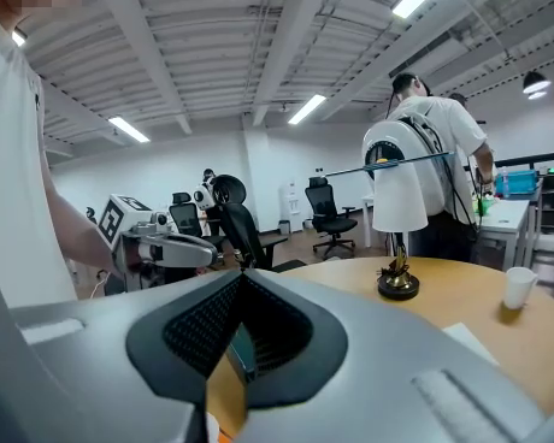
[request] For this photo, is the point at (119, 182) or the point at (300, 52) closer to the camera? Tell me briefly.
[reply] The point at (300, 52) is closest.
[request] Based on this photo, what's the distance between the point at (242, 107) and the point at (271, 170)? Tell me briefly.
[reply] The distance is about 1.50 meters.
[request] the depth at the point at (271, 170)? Tell me briefly.
[reply] Around 3.81 meters.
[request] Along the optical axis, what's the offset from the point at (334, 219) to the point at (242, 107)? Tell me briefly.
[reply] Something like 0.62 meters.
[request] Can you measure the point at (300, 52) to the point at (128, 188)? Tell me briefly.
[reply] The distance is about 4.12 meters.
